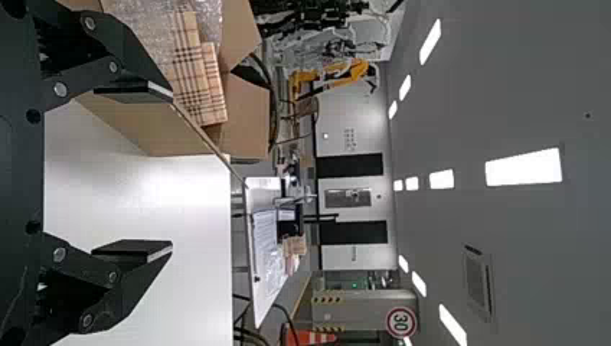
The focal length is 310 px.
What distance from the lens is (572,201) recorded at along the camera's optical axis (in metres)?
2.256

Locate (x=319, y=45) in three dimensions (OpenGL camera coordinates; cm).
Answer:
(20.4, 194.3, -477.4)

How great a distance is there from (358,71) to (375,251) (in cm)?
603.0

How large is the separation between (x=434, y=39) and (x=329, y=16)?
10.251ft

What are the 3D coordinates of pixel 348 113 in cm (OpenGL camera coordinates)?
(133.5, 186.3, -989.9)

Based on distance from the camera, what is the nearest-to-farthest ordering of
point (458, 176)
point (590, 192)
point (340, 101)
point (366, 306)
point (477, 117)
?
point (590, 192)
point (477, 117)
point (458, 176)
point (366, 306)
point (340, 101)

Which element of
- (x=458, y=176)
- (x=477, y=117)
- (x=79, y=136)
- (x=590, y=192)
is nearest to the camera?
(x=79, y=136)

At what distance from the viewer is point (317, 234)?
399.20 inches

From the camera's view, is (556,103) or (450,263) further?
(450,263)

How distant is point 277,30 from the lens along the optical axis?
10.004 feet

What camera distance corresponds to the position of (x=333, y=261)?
1007.8 cm

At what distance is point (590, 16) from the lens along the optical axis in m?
2.034

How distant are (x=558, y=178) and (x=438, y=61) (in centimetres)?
334.6

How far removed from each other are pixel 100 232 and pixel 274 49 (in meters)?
4.575

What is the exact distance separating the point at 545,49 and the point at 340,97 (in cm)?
763.9

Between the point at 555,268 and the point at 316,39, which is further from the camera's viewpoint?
the point at 316,39

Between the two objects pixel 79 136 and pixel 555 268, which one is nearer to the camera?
pixel 79 136

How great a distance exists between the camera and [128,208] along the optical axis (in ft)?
1.332

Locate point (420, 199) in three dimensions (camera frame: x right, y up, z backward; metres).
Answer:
(2.482, -0.606, -6.772)

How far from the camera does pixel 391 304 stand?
7.679 meters

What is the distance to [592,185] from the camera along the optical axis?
2.072 meters

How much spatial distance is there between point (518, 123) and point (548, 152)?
563 millimetres

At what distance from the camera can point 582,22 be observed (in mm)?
2099
